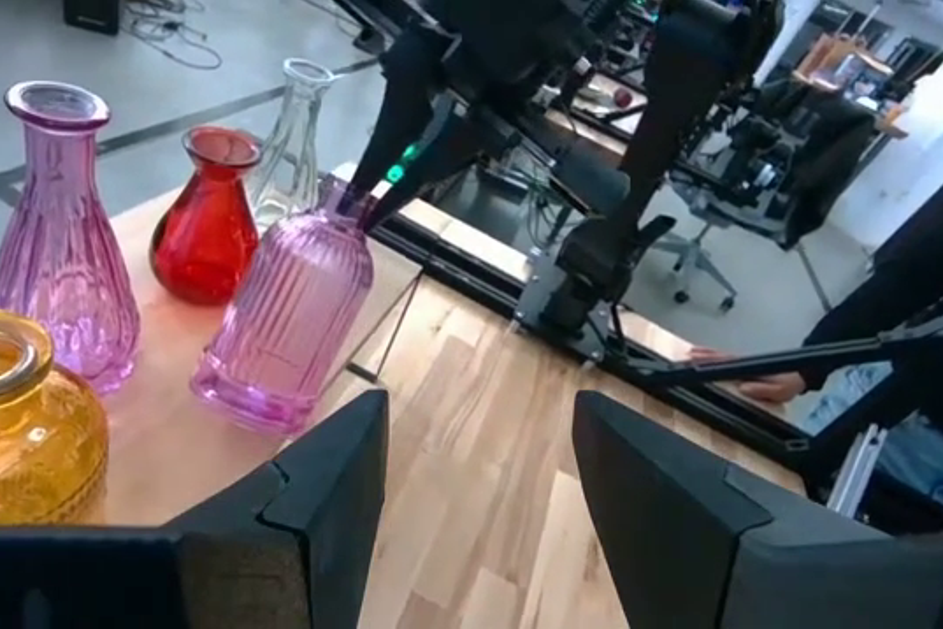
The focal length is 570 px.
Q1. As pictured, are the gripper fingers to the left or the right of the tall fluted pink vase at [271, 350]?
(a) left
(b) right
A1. (b) right

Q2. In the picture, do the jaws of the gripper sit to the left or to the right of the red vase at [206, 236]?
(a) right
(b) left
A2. (a) right

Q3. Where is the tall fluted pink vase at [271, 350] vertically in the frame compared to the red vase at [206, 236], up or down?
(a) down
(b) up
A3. (a) down

